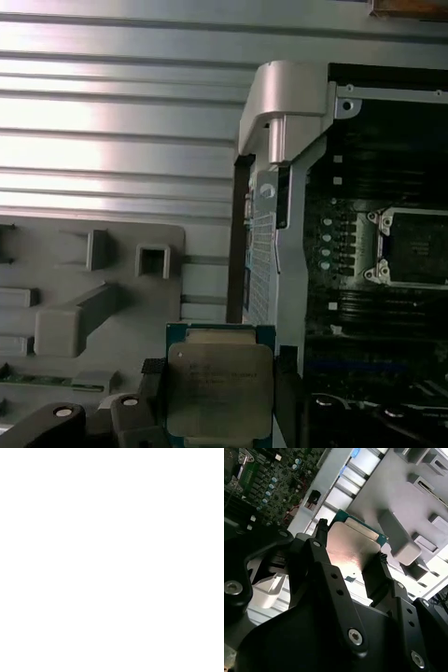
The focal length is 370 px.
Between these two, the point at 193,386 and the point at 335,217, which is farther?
the point at 335,217

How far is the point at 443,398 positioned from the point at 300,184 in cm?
22.1

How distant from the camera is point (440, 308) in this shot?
1.191 feet

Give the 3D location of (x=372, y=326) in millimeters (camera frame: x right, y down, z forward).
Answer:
(140, 97, 358)

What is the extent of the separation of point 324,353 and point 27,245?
1.012 ft

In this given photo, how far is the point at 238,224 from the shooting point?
0.357m

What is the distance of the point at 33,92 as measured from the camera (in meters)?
0.368

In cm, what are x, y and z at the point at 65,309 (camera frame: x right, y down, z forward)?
(-9.9, 5.4, 22.4)

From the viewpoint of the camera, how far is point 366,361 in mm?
357

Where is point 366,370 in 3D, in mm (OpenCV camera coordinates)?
(131, 136, 350)

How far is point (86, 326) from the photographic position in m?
0.235

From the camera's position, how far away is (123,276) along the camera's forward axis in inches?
14.22

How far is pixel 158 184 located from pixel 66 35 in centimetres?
18.3

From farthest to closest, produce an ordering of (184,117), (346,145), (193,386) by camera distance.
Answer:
(184,117) > (346,145) > (193,386)

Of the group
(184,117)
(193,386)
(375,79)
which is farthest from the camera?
(184,117)

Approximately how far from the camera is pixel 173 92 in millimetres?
377

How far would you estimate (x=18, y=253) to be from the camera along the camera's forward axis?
35.5 centimetres

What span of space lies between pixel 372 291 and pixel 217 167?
0.192 m

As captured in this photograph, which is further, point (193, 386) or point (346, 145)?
point (346, 145)

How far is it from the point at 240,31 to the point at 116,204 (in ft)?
0.719

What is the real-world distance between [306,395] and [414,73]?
7.28 inches

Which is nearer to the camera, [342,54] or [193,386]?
[193,386]

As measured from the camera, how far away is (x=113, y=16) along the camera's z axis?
0.375m
